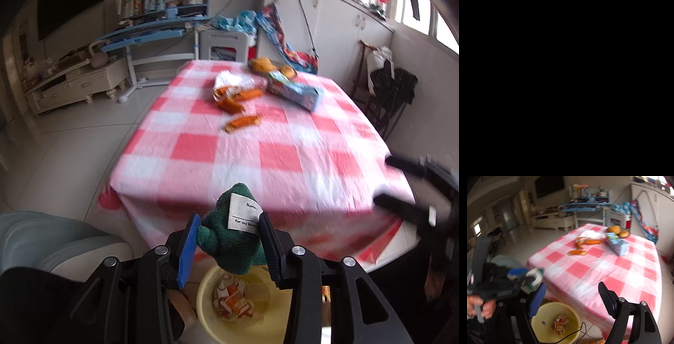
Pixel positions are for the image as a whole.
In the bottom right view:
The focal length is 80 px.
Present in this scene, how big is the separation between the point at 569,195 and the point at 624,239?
1.75m

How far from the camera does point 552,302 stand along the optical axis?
13.51 inches

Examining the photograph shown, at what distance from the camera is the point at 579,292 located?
190 mm

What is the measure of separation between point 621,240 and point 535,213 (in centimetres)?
263.1

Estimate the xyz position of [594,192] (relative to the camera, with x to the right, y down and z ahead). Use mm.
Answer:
(419, -1221, 1101)

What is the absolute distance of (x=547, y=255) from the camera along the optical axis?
32.8cm

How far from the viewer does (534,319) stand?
0.940ft

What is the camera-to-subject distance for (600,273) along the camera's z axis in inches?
8.92

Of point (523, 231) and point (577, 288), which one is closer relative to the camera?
point (577, 288)

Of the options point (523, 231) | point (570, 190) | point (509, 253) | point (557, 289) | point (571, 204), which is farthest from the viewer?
point (523, 231)

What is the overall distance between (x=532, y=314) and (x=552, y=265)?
21.7 centimetres

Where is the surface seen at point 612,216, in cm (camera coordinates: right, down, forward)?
(61.9, -65.8, 101.6)

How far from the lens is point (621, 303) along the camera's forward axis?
0.06m

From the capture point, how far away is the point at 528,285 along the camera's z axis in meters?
0.18

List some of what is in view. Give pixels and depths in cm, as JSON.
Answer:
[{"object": "wrappers", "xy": [578, 252], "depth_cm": 30.3}]

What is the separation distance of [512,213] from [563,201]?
3.86m

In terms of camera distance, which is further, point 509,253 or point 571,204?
point 509,253

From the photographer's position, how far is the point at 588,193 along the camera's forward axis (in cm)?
114.4
